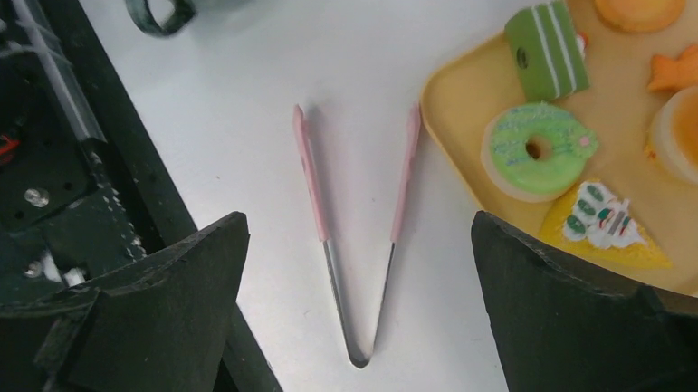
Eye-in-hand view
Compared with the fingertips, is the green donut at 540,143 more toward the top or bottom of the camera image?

The green donut at 540,143 is closer to the top edge than the fingertips.

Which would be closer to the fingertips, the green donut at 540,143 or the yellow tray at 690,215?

The closer one is the green donut.

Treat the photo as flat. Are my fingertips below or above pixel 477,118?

In the photo, the fingertips are below pixel 477,118.

